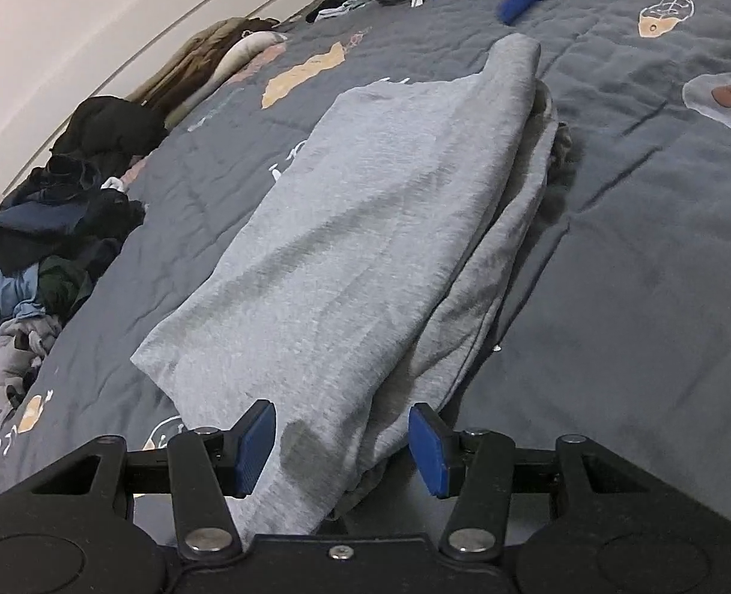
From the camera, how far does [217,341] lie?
28.0 centimetres

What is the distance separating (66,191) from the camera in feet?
2.11

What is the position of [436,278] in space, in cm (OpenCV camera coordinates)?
(3.1, -0.8, 19.6)

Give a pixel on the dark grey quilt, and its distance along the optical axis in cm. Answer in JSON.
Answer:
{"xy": [659, 278], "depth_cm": 16.4}

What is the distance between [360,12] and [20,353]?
103.7 centimetres

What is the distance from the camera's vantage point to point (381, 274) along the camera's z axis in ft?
0.71

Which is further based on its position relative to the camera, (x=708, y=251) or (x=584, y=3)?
(x=584, y=3)

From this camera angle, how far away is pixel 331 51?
2.668 feet

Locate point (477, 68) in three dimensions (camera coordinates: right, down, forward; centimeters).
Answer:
(11.6, -23.0, 40.3)

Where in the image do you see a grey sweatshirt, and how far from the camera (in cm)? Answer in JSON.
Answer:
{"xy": [365, 241], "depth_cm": 24.2}

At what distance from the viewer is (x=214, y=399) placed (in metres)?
0.25

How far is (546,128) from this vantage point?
0.717ft

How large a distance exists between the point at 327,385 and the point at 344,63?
650 millimetres

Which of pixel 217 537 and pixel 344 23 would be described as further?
pixel 344 23

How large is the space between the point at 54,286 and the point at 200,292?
47.5cm

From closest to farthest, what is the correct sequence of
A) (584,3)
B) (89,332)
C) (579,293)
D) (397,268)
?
(579,293) → (397,268) → (584,3) → (89,332)

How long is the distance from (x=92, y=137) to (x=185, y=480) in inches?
58.77

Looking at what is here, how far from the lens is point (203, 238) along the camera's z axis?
1.528 ft

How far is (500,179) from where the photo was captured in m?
0.21
